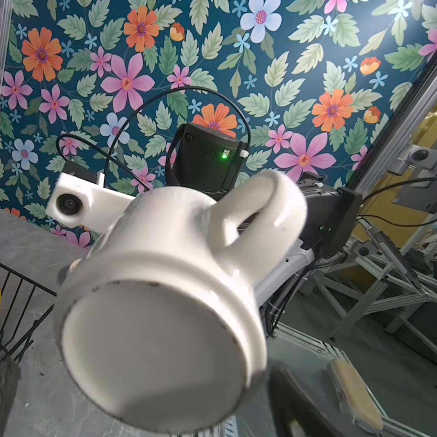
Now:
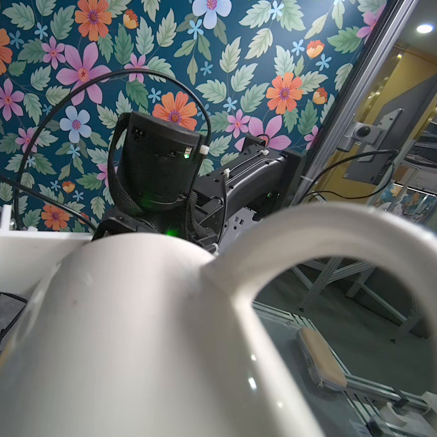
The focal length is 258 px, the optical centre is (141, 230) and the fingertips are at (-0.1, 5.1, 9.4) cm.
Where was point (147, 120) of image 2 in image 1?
[195, 128]
